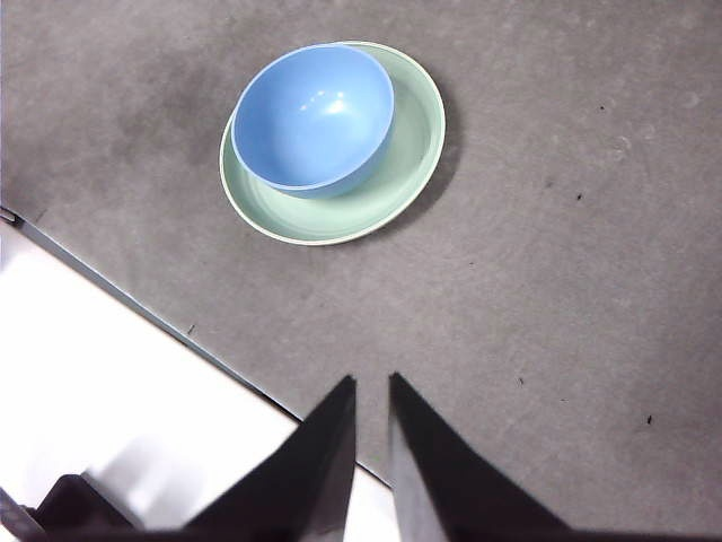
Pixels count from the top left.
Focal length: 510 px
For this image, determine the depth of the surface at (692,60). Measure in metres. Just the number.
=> 0.408
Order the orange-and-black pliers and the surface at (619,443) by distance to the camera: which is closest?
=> not in this picture
